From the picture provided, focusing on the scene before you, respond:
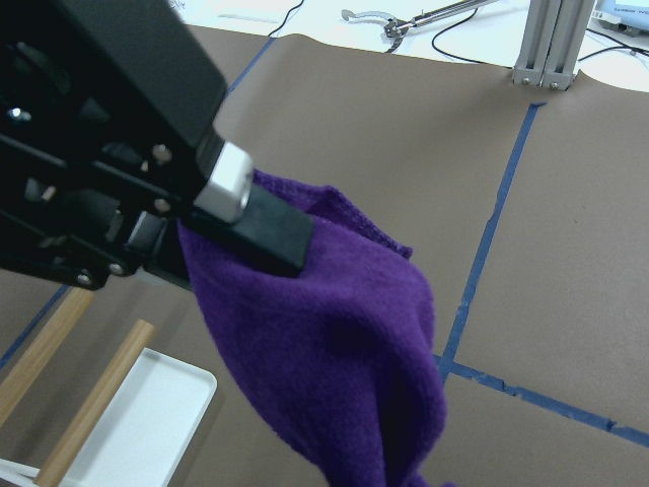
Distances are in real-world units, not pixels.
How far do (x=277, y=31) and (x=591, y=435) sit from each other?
862 millimetres

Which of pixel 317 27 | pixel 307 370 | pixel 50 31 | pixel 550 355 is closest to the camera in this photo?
pixel 50 31

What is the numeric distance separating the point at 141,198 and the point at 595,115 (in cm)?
55.9

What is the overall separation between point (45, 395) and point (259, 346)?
1.335 ft

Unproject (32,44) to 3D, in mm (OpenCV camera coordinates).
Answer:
(-62, -42, 98)

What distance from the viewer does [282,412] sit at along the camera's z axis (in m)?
0.142

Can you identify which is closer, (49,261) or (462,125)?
(49,261)

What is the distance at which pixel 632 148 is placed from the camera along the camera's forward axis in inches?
19.77

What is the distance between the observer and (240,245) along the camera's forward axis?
0.475ft

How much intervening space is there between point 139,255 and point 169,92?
7.6 centimetres

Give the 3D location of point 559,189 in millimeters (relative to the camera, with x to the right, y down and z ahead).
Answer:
(243, -55, 487)

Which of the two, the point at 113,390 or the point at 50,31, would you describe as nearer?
the point at 50,31

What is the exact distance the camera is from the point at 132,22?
0.102m

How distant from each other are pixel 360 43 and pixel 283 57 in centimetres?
22.9

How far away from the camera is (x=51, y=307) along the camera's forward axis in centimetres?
50.3

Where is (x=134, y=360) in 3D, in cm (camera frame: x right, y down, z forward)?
(-13.9, 8.7, 34.2)

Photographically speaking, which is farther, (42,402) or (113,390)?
(42,402)

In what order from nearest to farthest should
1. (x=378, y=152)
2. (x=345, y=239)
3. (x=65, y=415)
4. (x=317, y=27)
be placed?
(x=345, y=239) < (x=65, y=415) < (x=378, y=152) < (x=317, y=27)

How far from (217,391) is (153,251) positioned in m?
0.285

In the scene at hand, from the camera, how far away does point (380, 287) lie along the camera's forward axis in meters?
0.148

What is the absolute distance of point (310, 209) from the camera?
17.6cm

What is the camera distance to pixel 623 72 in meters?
0.717

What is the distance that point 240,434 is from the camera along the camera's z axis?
0.395 metres
